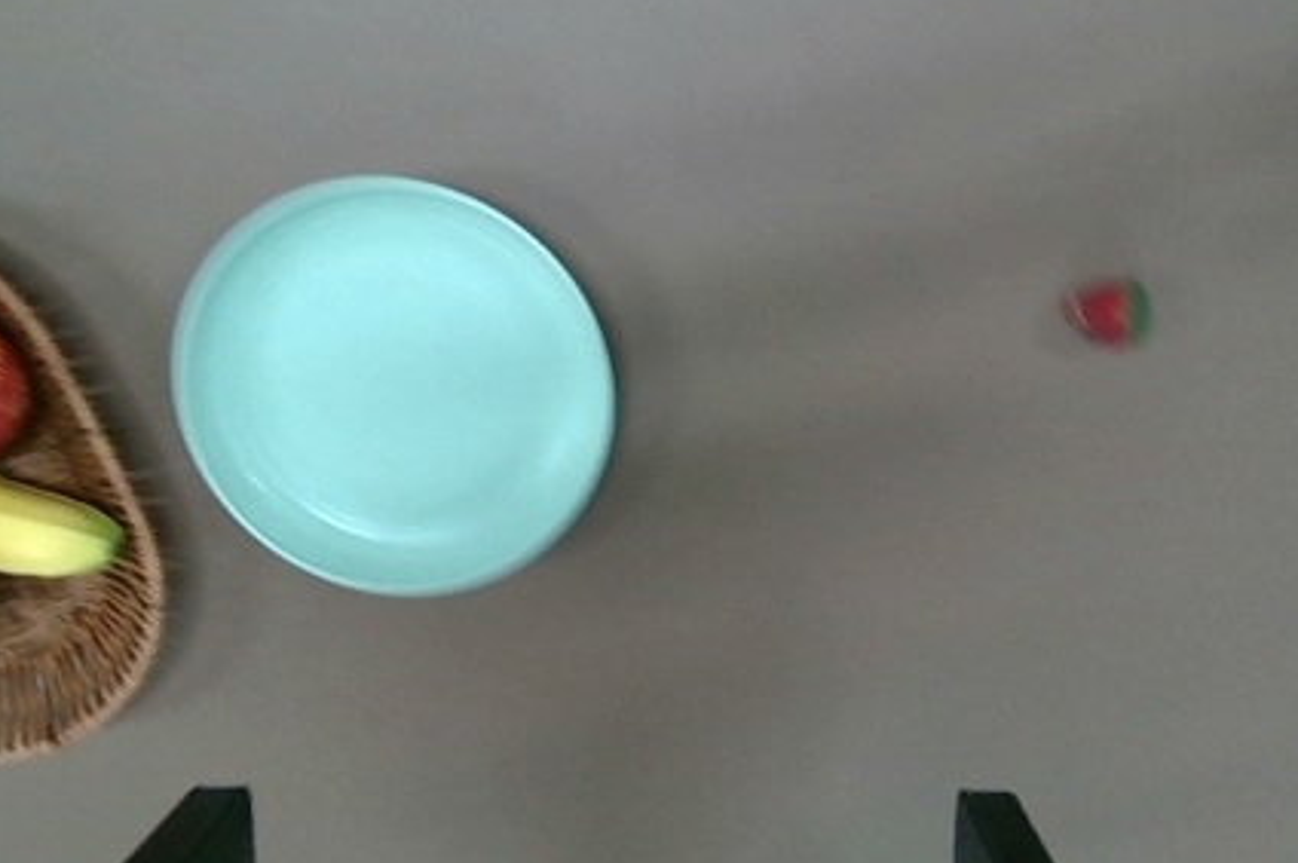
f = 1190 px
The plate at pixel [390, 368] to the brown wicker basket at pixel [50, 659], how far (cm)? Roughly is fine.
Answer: 24 cm
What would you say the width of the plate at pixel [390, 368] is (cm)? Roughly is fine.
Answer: 20 cm
